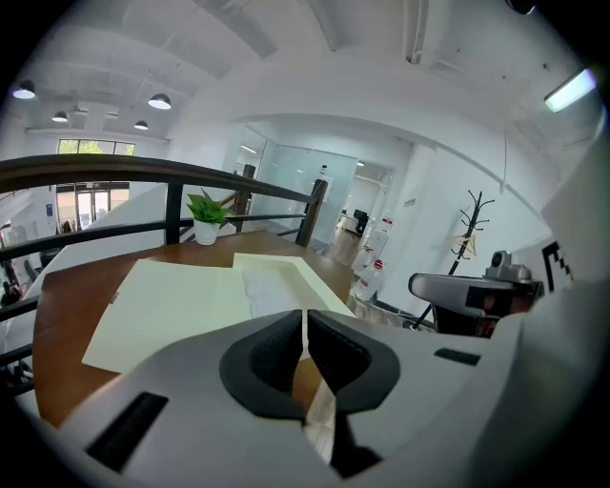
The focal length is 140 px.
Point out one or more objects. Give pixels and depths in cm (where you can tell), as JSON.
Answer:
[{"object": "paper", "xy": [272, 292], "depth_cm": 38.0}, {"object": "folder", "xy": [172, 301]}]

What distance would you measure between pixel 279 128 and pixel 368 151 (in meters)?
2.516

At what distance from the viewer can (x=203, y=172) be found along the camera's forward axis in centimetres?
45.9

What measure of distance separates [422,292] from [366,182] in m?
4.754

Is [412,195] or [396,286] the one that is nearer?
[396,286]

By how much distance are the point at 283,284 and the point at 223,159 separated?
3.527 meters

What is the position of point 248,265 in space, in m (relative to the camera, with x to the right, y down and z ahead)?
(-0.174, 0.072, 0.431)

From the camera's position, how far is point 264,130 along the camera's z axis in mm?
3265

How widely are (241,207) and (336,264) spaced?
2341 mm

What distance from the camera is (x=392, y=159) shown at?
2.738m

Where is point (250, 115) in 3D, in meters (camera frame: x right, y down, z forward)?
(-0.965, -2.290, 2.005)

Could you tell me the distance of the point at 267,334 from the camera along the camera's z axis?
65 millimetres

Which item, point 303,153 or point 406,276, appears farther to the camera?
point 303,153

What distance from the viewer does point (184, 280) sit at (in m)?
0.299

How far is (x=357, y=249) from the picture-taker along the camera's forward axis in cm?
402.9

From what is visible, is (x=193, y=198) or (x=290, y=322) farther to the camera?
(x=193, y=198)

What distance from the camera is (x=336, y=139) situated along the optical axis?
10.326 feet

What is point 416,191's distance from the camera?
1645 millimetres
